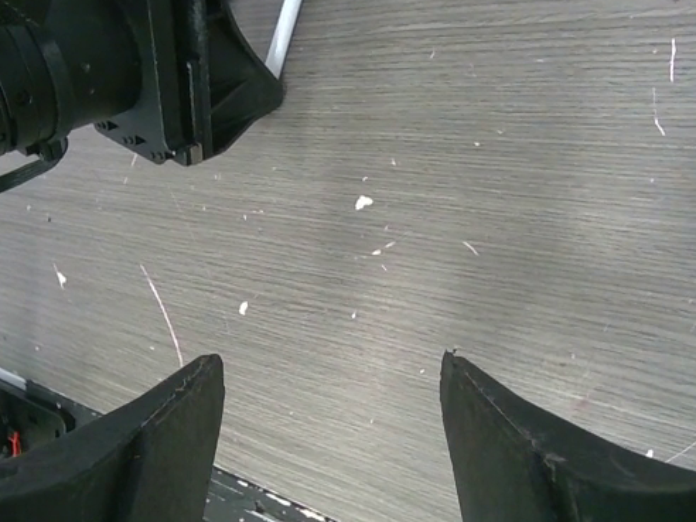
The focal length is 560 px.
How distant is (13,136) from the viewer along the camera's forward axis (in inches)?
7.77

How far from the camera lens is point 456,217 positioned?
282 millimetres

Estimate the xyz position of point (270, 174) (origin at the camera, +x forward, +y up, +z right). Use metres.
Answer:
(0.336, 0.051, -0.046)

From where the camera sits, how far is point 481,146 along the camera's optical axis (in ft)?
0.901

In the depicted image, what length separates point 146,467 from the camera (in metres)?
0.088

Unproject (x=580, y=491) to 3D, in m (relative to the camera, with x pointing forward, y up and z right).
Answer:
(0.062, -0.026, 0.027)

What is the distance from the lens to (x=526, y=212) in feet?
0.872

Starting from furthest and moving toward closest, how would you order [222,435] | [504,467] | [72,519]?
[222,435] → [504,467] → [72,519]

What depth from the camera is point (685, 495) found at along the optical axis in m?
0.043

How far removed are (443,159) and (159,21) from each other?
14.4cm

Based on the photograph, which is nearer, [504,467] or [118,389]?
[504,467]

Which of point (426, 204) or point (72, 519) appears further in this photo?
point (426, 204)

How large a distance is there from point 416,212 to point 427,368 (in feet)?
0.270

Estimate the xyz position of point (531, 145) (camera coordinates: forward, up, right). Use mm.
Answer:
(264, 54, 85)

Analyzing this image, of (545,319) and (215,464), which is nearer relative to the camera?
(545,319)

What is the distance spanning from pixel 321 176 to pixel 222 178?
7.4cm

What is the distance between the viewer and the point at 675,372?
23.8cm

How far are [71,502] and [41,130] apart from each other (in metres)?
0.180

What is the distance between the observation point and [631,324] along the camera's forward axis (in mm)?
246

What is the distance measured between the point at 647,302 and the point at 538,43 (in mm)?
126

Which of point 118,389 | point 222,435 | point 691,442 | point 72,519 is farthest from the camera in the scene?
point 118,389

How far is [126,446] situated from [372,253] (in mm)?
230

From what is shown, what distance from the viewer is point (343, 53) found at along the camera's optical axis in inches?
12.16
